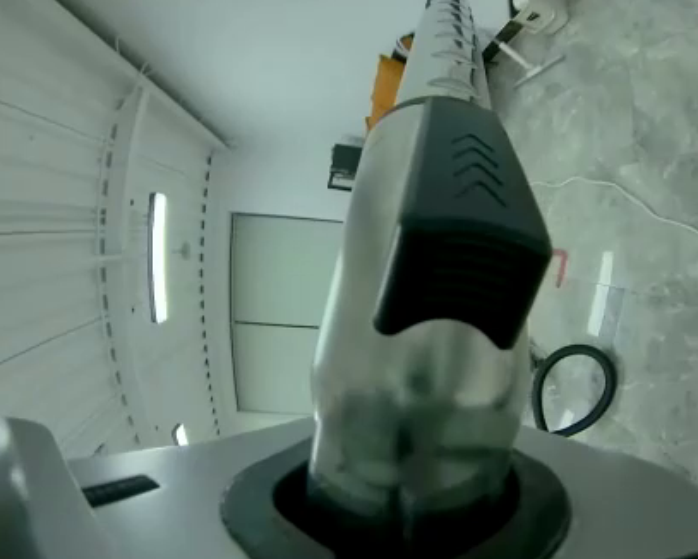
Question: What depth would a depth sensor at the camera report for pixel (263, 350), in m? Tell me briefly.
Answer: Maybe 4.30 m.

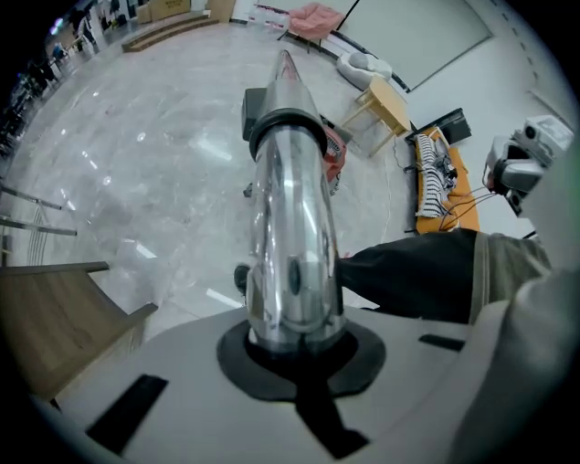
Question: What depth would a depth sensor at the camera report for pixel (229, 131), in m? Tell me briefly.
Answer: Maybe 0.74 m.

